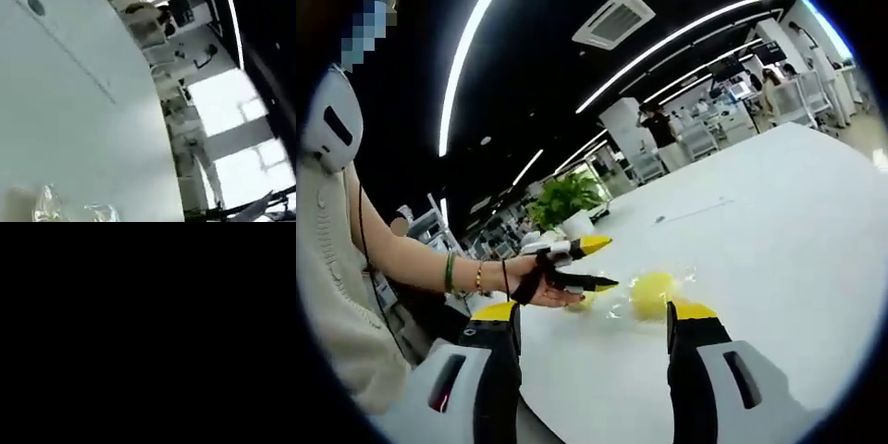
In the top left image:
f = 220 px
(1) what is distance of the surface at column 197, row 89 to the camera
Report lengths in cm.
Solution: About 581.9 cm from the camera.
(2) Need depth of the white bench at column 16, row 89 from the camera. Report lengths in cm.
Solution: The camera is 19.0 cm from the white bench at column 16, row 89.
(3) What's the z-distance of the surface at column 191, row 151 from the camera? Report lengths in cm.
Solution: Roughly 473.0 cm from the viewpoint.
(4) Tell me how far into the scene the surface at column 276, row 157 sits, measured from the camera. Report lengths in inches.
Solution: The depth is 167.6 in.
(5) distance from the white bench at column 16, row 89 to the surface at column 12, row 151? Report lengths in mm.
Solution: Best guess: 68 mm.
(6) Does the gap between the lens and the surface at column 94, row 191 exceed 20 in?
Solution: no
